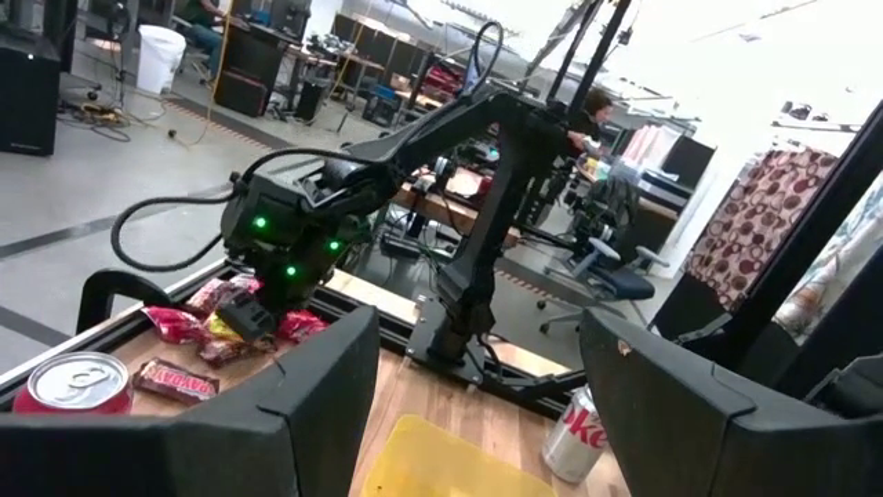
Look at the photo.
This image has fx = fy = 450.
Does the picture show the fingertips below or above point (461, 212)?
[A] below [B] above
A
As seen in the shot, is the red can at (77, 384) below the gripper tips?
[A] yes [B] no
A
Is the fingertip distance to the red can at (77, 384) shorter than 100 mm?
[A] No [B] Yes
A
